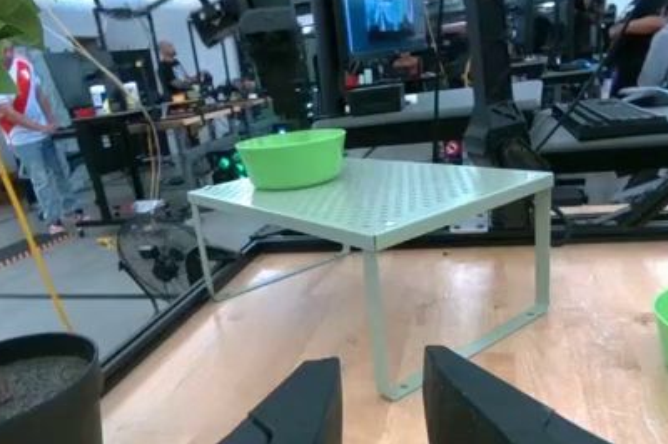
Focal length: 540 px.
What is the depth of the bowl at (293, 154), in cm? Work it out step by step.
Actual span ≈ 10.6 cm
Edge pixels: (245, 166), (342, 154)
Span in pixels = √((342 - 245)² + (166 - 154)²) = 98 px
Depth = focal length · actual span / span in pixels = 540 · 10.6 / 98 = 58.4 cm
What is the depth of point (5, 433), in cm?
29.4
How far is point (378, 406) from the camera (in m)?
0.42
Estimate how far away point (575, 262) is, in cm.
63.0
